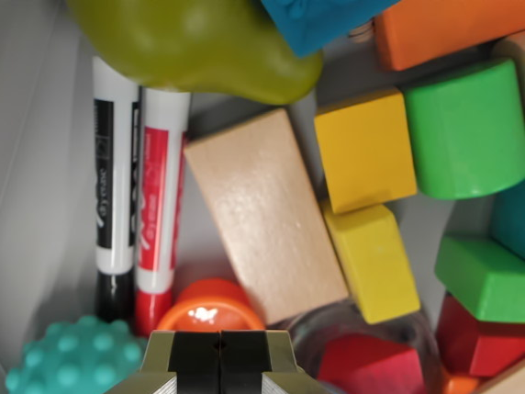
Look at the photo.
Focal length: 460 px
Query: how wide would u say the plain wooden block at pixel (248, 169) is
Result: Around 4.3 cm
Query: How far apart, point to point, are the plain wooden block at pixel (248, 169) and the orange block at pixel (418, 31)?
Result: Around 8.3 cm
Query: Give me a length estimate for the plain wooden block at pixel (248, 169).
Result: Around 8.8 cm
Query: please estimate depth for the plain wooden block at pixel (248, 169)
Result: Around 19.2 cm
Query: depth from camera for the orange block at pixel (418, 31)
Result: Around 17.7 cm
